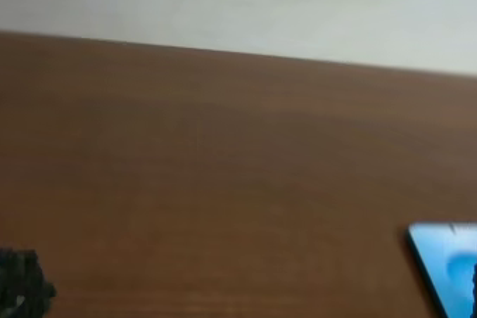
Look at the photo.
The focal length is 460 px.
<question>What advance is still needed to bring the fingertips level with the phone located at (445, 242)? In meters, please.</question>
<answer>0.189 m</answer>
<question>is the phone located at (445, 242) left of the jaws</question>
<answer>no</answer>
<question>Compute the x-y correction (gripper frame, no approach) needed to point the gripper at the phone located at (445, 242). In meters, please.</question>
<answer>right by 0.135 m; down by 0.162 m</answer>
